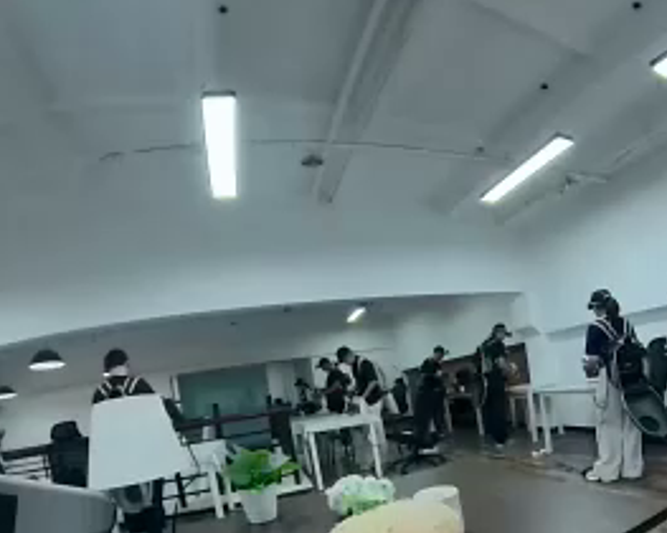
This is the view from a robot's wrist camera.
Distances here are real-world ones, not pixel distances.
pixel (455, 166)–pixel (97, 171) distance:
3.51m.
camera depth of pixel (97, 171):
3.66m.
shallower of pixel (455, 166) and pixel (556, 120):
Pixel (556, 120).
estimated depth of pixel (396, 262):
4.63m.
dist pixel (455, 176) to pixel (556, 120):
1.29m.
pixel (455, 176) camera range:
4.35m.
